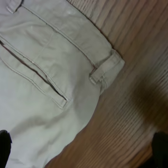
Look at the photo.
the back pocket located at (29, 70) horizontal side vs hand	left
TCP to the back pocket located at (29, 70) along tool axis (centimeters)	14.8
